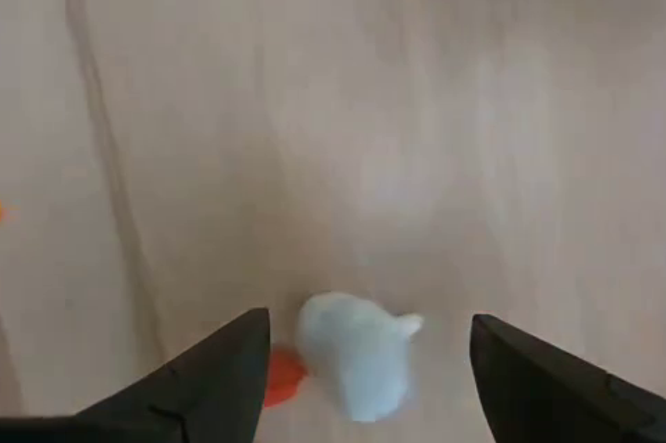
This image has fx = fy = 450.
you're the gripper. is the white bulb at column 359, row 355 less than 5 cm from your fingertips?
a) No
b) Yes
b
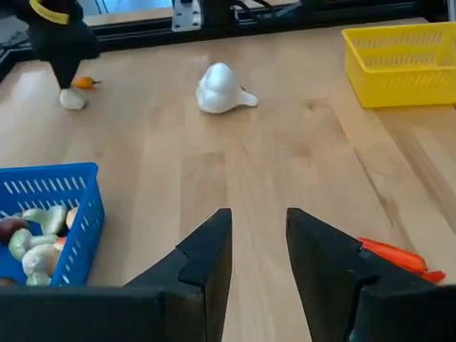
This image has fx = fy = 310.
you're the gripper. is the larger white garlic at column 221, row 87 less than 53 cm from your fingertips?
a) Yes
b) No
a
